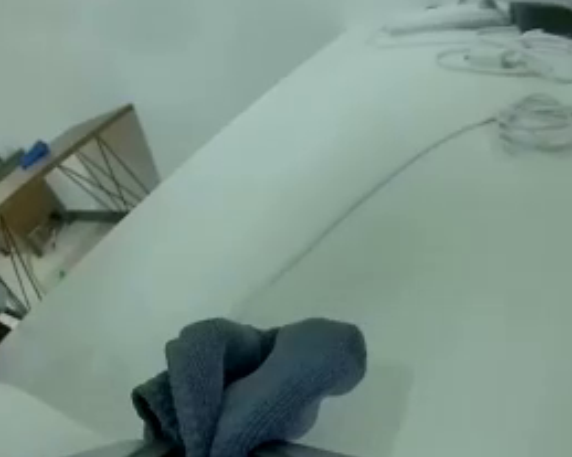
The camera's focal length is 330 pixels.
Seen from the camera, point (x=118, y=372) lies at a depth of 186 millimetres.
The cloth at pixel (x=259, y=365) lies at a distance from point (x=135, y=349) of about 137 millimetres.
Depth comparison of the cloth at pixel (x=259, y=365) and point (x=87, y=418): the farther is point (x=87, y=418).
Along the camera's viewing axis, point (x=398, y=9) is 736 millimetres out.
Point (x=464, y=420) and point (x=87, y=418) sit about 206 millimetres from each other.
